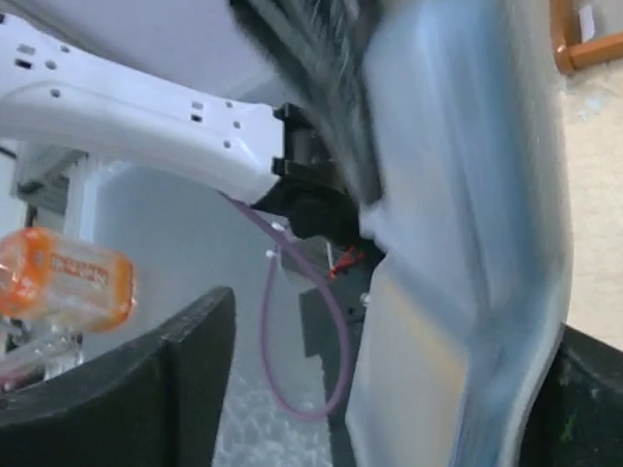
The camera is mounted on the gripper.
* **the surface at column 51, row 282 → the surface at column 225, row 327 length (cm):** 57.7
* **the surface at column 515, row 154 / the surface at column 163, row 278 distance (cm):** 67.0
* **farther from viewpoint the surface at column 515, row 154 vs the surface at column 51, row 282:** surface at column 51, row 282
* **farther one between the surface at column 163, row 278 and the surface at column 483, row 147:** surface at column 163, row 278
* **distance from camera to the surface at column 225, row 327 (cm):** 13.4
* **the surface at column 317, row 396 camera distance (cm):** 50.6
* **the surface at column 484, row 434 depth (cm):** 9.4
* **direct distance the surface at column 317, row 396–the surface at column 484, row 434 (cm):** 42.8
